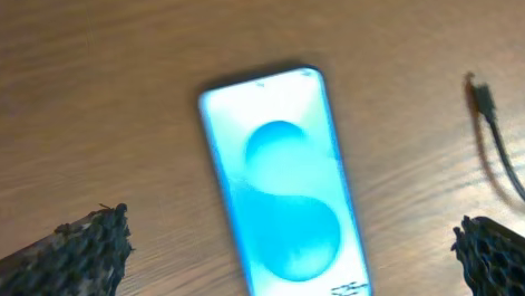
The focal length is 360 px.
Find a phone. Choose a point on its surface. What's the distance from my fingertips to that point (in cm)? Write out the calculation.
Where the fingertips would meet: at (297, 232), depth ≈ 9.5 cm
Phone: at (266, 115), depth ≈ 22.1 cm
Forward = object depth − fingertip depth = 22.1 − 9.5 = 12.6 cm
Right of the fingertips ≈ -2.0 cm
Down from the fingertips ≈ -2.7 cm
Total distance = √(forward² + right² + down²) = √(12.6² + (-2.0)² + (-2.7)²) = 13.0 cm
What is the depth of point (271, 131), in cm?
22.2
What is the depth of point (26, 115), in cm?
21.0
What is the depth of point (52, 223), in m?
0.214
